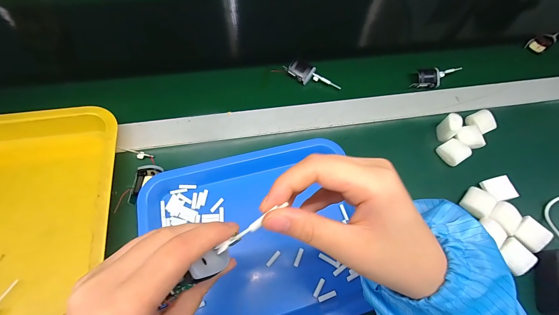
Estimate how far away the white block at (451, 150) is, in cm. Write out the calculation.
Edge pixels: (443, 161), (466, 145)
Physical size ~ 4.3 cm
Size in the image = sqrt((466 - 443)**2 + (161 - 145)**2) = 28 px
Focal length ~ 270 px
Distance = focal length * physical size / size in the image = 270 * 4.3 / 28 = 41.5 cm
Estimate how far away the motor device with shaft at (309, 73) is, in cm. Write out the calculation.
Edge pixels: (282, 66), (341, 89)
Physical size ~ 11.3 cm
Size in the image = sqrt((341 - 282)**2 + (89 - 66)**2) = 63 px
Distance = focal length * physical size / size in the image = 270 * 11.3 / 63 = 48.4 cm
